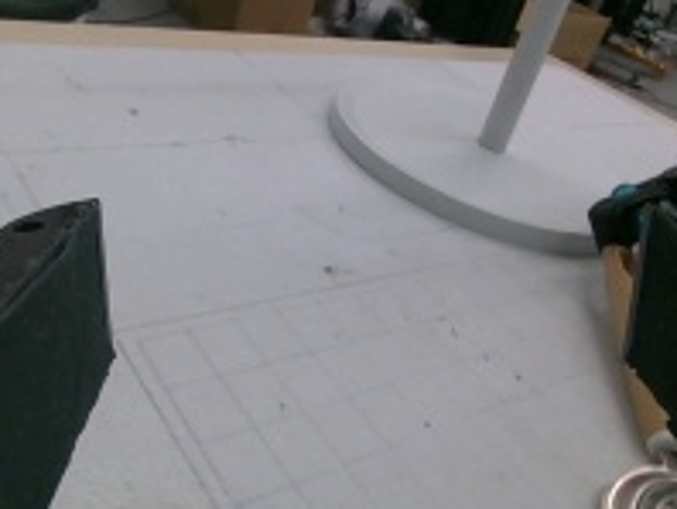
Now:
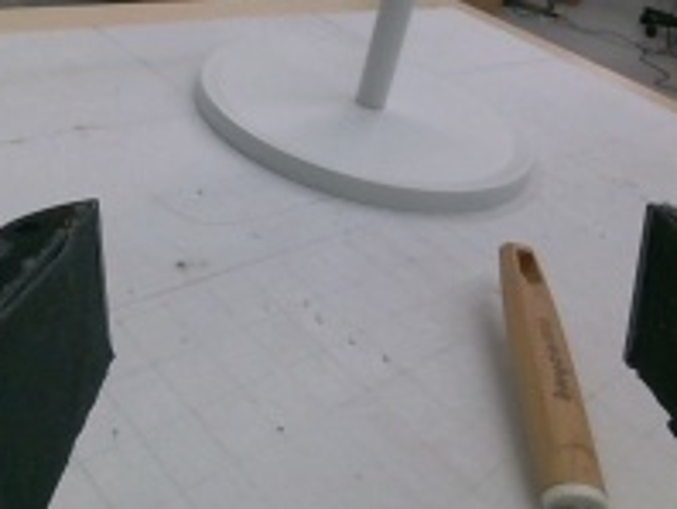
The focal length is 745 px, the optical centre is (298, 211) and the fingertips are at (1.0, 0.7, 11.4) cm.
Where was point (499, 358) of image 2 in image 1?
[623, 390]
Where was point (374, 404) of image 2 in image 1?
[510, 415]
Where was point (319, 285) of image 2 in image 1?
[453, 303]
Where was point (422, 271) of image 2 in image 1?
[547, 303]
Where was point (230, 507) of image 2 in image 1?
[388, 484]
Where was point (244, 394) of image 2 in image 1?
[393, 390]
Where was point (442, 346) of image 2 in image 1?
[570, 373]
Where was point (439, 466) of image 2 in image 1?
[574, 478]
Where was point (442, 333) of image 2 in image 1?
[569, 361]
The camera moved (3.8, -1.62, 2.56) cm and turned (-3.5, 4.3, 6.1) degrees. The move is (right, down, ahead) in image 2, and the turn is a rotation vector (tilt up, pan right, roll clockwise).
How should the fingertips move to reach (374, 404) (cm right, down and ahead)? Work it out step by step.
Match in image 1: (510, 415)
Lens distortion: small
With the camera's turn undone = (510, 415) rotated by (3.5, -4.3, -6.1) degrees = (466, 344)
Parallax in x = 466 - 374 = 92 px
Pixels from centre = 466 - 298 = 168 px
Depth = (focal length * move right - pixels from centre * move ahead) / parallax = (745 * 3.8 - 168 * 2.56) / 92 = (2831 - 430.08) / 92 = 2400.92 / 92 = 26.1 cm
Right of the camera = (x - centre x) * depth / focal length = (374 - 298) * 26.1 / 745 = 2.7 cm
Down from the camera = (y - centre y) * depth / focal length = (404 - 211) * 26.1 / 745 = 6.8 cm
Offset = (right, down, depth) - fingertips = (2.7, 6.8, 26.1) - (1.0, 0.7, 11.4) = (1.7, 6.1, 14.7) cm
If I closed now, would that point be between the fingertips? no
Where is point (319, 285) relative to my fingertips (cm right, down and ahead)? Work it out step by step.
Match in image 1: (453, 303)
Lens distortion: small
With the camera's turn undone = (453, 303) rotated by (3.5, -4.3, -6.1) degrees = (401, 243)
Parallax in x = 401 - 319 = 82 px
Pixels from centre = 401 - 298 = 103 px
Depth = (focal length * move right - pixels from centre * move ahead) / parallax = (745 * 3.8 - 103 * 2.56) / 82 = (2831 - 263.68) / 82 = 2567.32 / 82 = 31.3 cm
Right of the camera = (x - centre x) * depth / focal length = (319 - 298) * 31.3 / 745 = 0.9 cm
Down from the camera = (y - centre y) * depth / focal length = (285 - 211) * 31.3 / 745 = 3.1 cm
Offset = (right, down, depth) - fingertips = (0.9, 3.1, 31.3) - (1.0, 0.7, 11.4) = (-0.1, 2.4, 19.9) cm
If I closed now, would that point be between the fingertips? no
